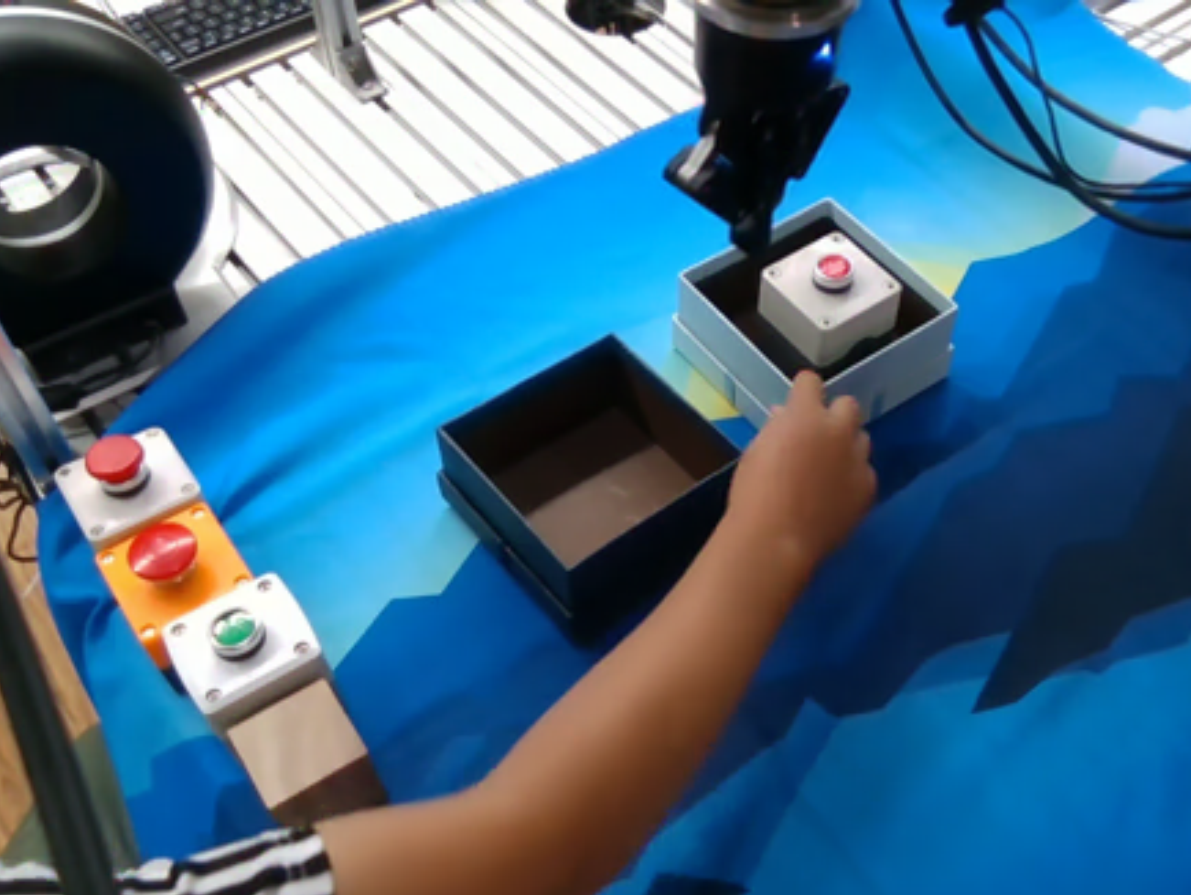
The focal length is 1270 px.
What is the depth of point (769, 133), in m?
0.669
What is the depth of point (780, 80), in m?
0.626
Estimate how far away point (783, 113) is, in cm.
68.2
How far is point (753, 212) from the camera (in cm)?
73.2
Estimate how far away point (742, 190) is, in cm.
71.4
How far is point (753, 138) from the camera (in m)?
0.673
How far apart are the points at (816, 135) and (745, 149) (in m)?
0.063
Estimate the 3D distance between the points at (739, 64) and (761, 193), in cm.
10.3
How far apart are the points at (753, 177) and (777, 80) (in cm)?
7.7
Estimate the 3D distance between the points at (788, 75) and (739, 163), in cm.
7.1
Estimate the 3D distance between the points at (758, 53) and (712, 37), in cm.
2.7
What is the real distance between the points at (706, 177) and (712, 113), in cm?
3.2
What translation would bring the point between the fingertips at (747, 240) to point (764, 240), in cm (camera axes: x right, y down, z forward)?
1.0, 0.2, -0.9
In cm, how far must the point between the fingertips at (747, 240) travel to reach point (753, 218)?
3.0
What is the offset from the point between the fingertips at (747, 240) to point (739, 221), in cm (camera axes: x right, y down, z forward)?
-0.5, -0.5, -3.0
